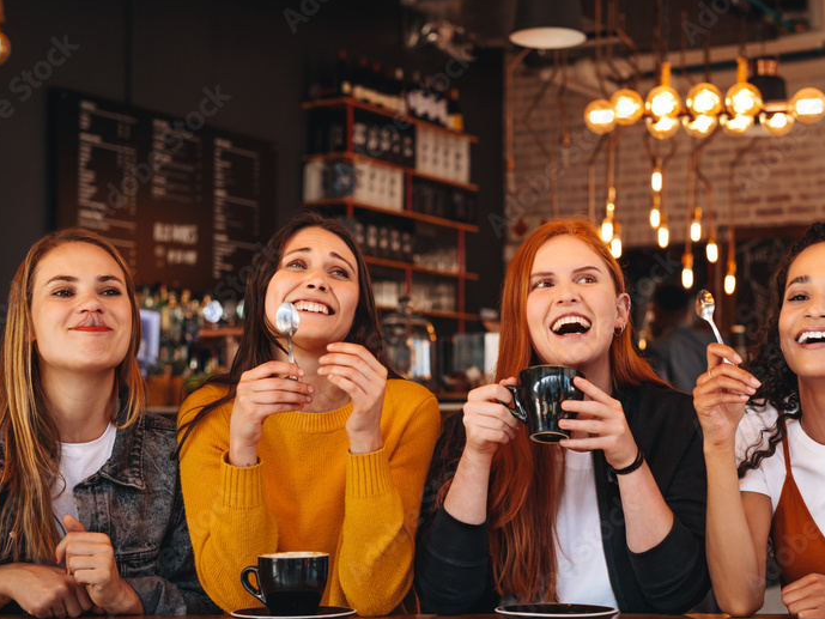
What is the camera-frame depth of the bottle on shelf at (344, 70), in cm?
655.9
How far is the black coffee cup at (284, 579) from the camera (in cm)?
150.9
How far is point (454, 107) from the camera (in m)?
7.539
